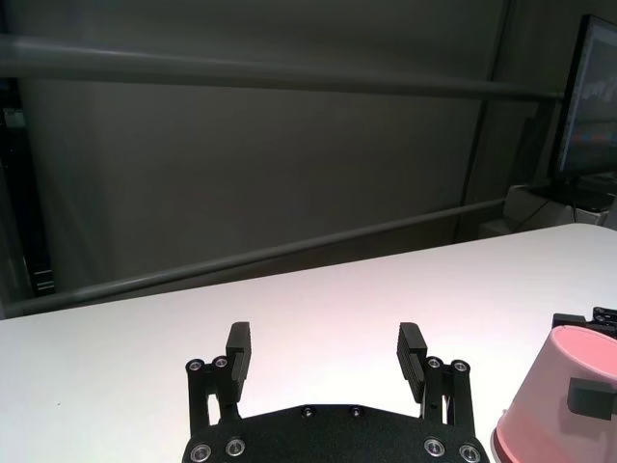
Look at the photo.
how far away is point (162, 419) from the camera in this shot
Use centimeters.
26.4 centimeters
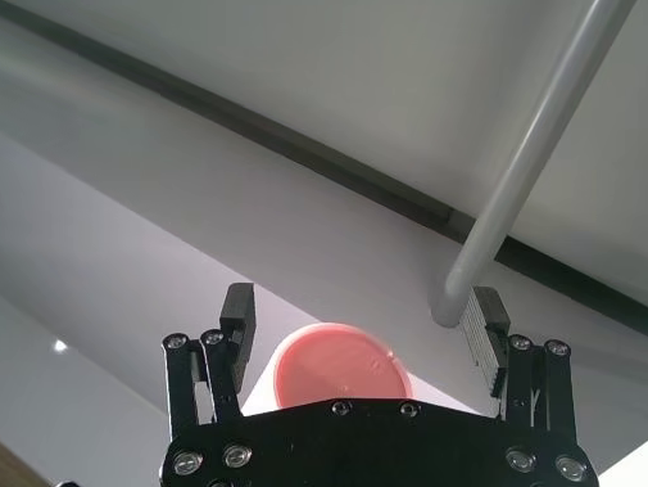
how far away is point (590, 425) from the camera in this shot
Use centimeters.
71.8 centimeters
